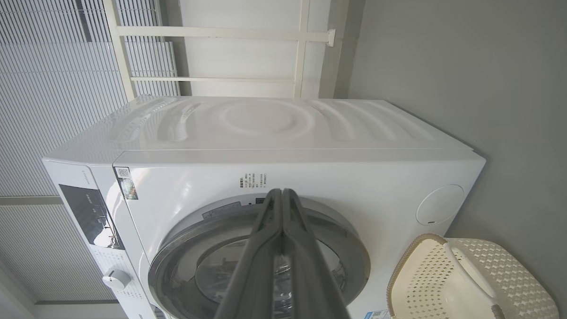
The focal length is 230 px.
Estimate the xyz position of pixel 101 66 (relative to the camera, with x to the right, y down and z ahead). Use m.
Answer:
(-1.013, -0.522, 1.283)

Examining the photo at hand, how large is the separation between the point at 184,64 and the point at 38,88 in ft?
2.925

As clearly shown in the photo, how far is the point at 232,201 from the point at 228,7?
1.100m

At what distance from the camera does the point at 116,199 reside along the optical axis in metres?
0.426

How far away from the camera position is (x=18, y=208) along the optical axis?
5.105ft

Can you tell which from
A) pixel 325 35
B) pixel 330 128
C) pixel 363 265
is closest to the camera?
pixel 363 265

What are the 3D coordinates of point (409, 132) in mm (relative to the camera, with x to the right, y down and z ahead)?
(301, -63, 573)

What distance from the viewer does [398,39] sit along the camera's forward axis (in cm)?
80.8

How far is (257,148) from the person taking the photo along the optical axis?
1.512 feet

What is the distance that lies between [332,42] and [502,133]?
2.983ft

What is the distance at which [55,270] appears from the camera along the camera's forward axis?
1.856 m

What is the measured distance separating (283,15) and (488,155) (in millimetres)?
1080

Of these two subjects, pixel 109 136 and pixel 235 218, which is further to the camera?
pixel 109 136

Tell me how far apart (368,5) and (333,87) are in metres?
0.349

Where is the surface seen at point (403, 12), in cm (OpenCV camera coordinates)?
(38.4, -47.2, 78.3)

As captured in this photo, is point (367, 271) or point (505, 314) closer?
point (505, 314)

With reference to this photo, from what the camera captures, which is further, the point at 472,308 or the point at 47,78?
the point at 47,78

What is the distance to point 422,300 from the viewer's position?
21.88 inches

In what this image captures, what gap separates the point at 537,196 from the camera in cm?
38.6

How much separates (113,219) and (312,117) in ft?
1.705

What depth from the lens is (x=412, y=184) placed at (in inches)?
18.12

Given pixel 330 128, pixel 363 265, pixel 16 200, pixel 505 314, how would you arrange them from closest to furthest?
1. pixel 505 314
2. pixel 363 265
3. pixel 330 128
4. pixel 16 200

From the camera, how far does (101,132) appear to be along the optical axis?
1.656 ft
